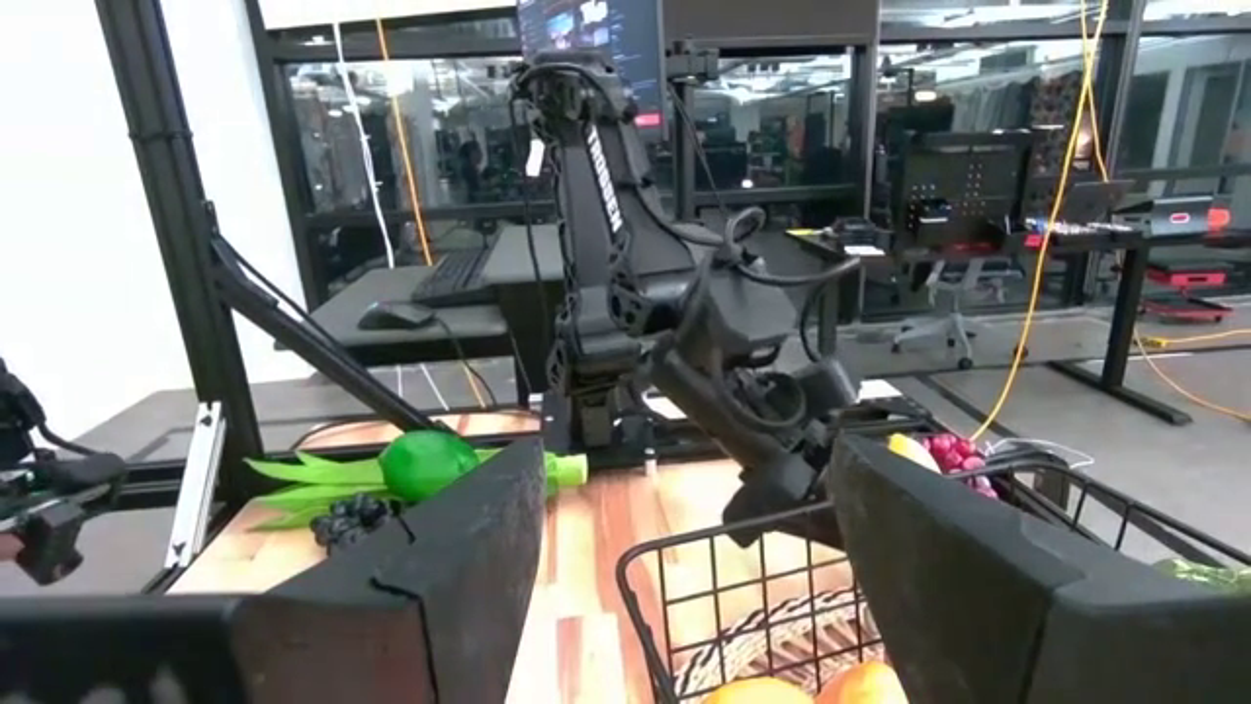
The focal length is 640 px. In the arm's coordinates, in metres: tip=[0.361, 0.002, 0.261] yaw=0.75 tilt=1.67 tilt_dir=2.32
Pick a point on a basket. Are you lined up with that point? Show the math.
Basket: at (806, 634)
Spot straight below the gripper: below the image
Offset right in the image ~ 0.096 m
Offset up in the image ~ 0.264 m
Image right, in the arm's axes = (cos(yaw), sin(yaw)) = (cos(0.75), sin(0.75)) = (0.732, 0.682)
Image up, in the arm's axes = (-sin(yaw), cos(yaw)) = (-0.682, 0.732)
Move = offset right * image right + offset up * image up = 0.096 * (0.732, 0.682) + 0.264 * (-0.682, 0.732) = (-0.110, 0.259) m
Goal = tip + move = (0.361, 0.002) + (-0.110, 0.259) = (0.251, 0.261) m
Length of the move = sqrt((-0.110)**2 + 0.259**2) = 0.281 m
Lined up (within 0.02 m)? 0.281 >= 0.02, so no
